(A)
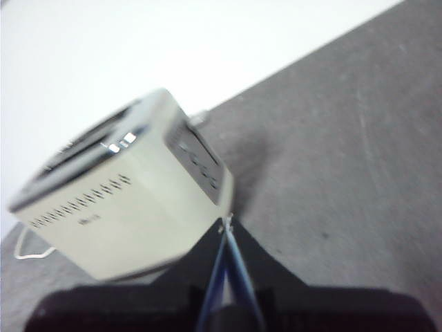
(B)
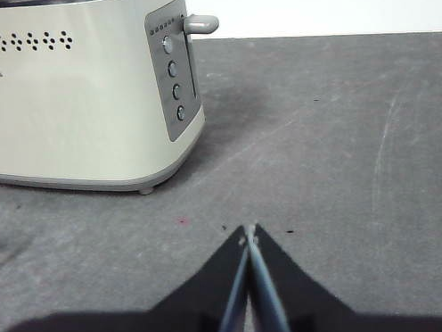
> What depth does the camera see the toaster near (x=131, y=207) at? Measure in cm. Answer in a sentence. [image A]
The distance from the camera to the toaster near (x=131, y=207) is 34.7 cm.
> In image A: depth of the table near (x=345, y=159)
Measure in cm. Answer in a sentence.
From the look of it, the table near (x=345, y=159) is 38.5 cm from the camera.
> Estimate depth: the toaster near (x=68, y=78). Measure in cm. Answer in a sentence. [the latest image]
The toaster near (x=68, y=78) sits 30.4 cm from the camera.
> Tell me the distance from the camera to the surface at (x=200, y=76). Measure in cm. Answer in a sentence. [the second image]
The camera is separated from the surface at (x=200, y=76) by 61.5 cm.
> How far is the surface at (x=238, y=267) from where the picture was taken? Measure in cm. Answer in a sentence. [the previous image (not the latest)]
The z-distance from the camera to the surface at (x=238, y=267) is 9.4 cm.
